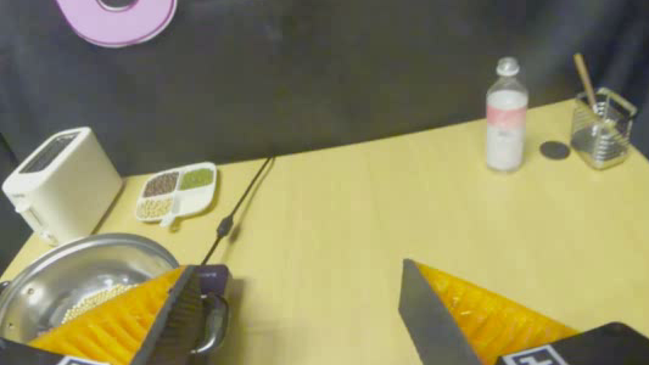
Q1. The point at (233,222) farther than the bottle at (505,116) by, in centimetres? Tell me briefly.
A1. 11.5cm behind.

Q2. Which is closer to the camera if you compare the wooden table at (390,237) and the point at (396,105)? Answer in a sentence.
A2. The wooden table at (390,237) is closer to the camera.

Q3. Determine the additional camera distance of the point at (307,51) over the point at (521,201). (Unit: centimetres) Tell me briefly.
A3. Something like 8.9cm.

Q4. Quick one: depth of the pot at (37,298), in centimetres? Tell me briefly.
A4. 39.6cm.

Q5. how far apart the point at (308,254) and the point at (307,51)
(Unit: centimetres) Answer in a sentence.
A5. I get 36.6cm.

